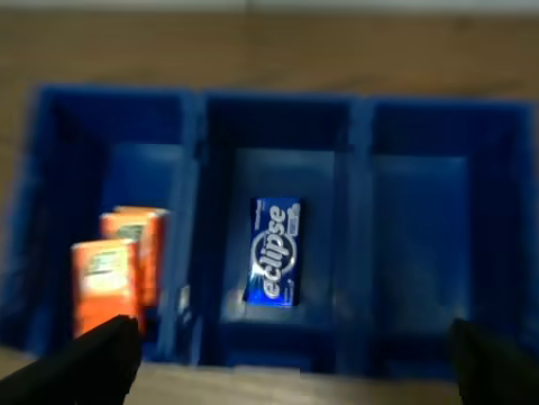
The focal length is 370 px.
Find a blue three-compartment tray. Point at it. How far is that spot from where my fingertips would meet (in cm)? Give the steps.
Where the fingertips would meet: pixel (299, 319), depth ~ 9.9 cm
Blue three-compartment tray: pixel (408, 170), depth ~ 28.8 cm
Ahead = object depth - fingertip depth = 28.8 - 9.9 = 18.9 cm
Right of the fingertips ~ 8.6 cm
Down from the fingertips ~ -5.8 cm
Straight-line distance = sqrt(ahead**2 + right**2 + down**2) = sqrt(18.9**2 + 8.6**2 + (-5.8)**2) = 21.6 cm
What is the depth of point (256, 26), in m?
0.322
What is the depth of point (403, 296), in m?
0.268
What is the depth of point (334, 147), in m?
0.285
